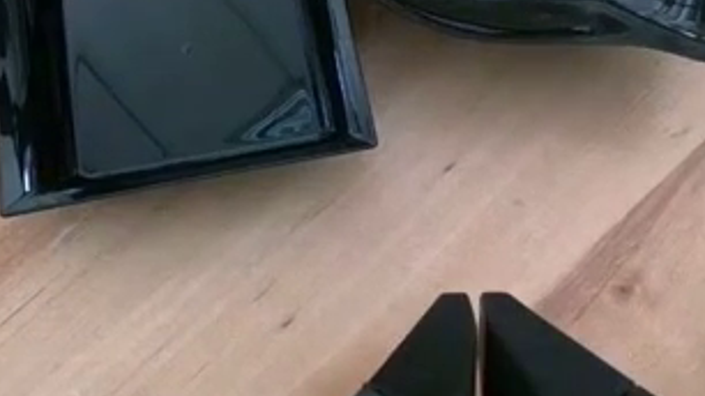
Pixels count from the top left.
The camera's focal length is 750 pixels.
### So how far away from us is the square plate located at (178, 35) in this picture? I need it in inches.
5.9

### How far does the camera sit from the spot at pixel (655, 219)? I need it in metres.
0.139

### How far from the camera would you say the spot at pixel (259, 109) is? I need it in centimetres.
14.4

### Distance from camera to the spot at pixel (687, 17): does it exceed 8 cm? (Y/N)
Y

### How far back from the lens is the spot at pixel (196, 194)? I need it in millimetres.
142

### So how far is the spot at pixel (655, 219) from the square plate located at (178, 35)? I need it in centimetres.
9.9

